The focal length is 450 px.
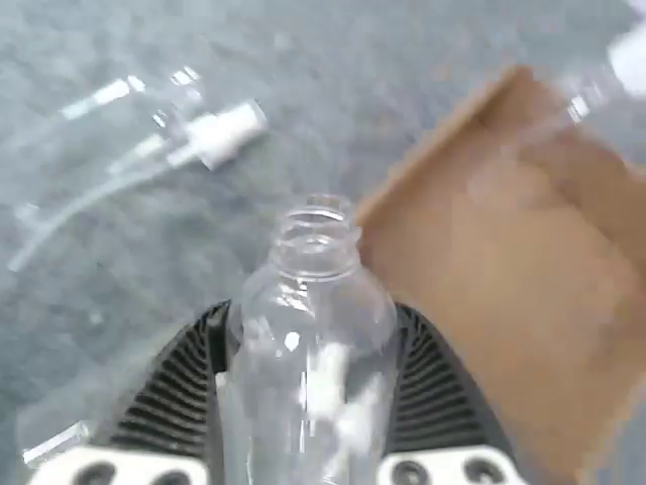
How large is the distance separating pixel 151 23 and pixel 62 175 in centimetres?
10.8

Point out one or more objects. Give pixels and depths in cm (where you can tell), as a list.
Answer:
- clear bottle [310,353]
- cardboard box [524,264]: 29.2 cm

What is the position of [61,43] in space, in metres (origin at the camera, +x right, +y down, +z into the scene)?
(-0.158, -0.116, 0.265)

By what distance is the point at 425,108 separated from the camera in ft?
0.97

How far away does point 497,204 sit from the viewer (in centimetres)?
30.0

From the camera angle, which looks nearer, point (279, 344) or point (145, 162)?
point (279, 344)

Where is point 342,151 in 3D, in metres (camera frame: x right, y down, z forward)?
(0.007, -0.057, 0.278)

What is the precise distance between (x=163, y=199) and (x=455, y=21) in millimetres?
236

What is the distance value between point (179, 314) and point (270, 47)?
0.569 feet

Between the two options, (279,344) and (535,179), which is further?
(535,179)

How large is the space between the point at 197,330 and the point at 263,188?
0.16 meters

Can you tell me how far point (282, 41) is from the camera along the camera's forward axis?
0.29 metres

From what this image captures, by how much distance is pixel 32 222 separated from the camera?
0.785ft

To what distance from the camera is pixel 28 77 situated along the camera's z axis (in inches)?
10.16

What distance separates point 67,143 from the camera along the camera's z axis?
0.25 meters

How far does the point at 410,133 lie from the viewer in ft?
0.95

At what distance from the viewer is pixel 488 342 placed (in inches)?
10.74
